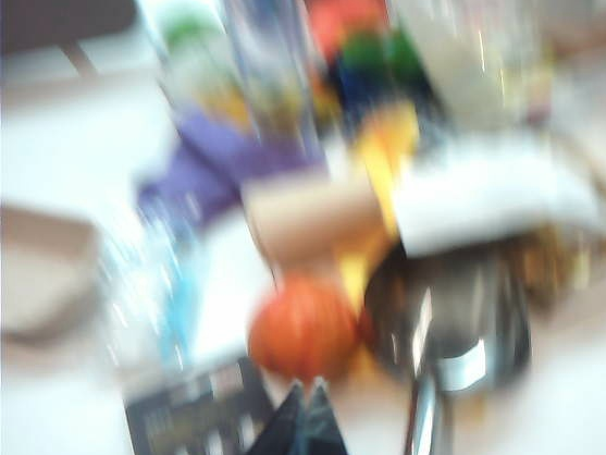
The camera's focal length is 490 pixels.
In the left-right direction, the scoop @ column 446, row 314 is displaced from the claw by 7.0 cm right.
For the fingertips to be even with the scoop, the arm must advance 20.6 cm.
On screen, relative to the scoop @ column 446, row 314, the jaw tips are lower.
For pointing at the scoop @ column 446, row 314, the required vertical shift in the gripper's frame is down.
